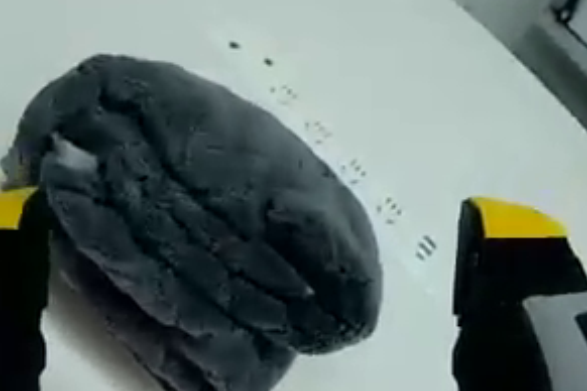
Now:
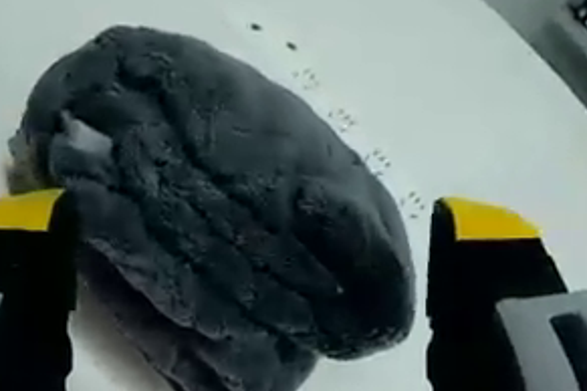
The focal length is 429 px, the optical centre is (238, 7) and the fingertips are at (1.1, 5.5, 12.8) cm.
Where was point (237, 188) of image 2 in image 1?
[211, 200]
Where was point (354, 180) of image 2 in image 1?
[323, 191]
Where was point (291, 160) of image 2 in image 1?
[262, 174]
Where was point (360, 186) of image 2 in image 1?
[328, 196]
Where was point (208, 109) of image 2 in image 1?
[184, 130]
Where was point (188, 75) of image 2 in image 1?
[164, 99]
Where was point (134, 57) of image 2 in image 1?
[114, 83]
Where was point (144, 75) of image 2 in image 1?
[124, 100]
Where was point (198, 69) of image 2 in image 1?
[174, 94]
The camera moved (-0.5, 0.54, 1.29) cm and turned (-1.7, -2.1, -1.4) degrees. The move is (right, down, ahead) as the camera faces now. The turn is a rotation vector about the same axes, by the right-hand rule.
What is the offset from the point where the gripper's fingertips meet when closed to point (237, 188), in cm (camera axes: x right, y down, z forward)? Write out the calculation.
In image 1: (211, 200)
Lens distortion: too large to triangulate
Depth by eye ≈ 12.3 cm
Right of the camera ≈ 0.0 cm
Down from the camera ≈ 5.5 cm
From the fingertips = (right, down, depth) − fingertips = (0.0, 5.5, 12.3) − (1.1, 5.5, 12.8) = (-1.1, 0.0, -0.5) cm
Is that point where the fingertips would close? yes
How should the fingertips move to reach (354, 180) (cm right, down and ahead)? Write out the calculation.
In image 1: (323, 191)
Lens distortion: too large to triangulate
Depth by eye ≈ 13.6 cm
Right of the camera ≈ 4.0 cm
Down from the camera ≈ 6.0 cm
From the fingertips = (right, down, depth) − fingertips = (4.0, 6.0, 13.6) − (1.1, 5.5, 12.8) = (2.9, 0.5, 0.8) cm
Is that point where the fingertips would close? maybe
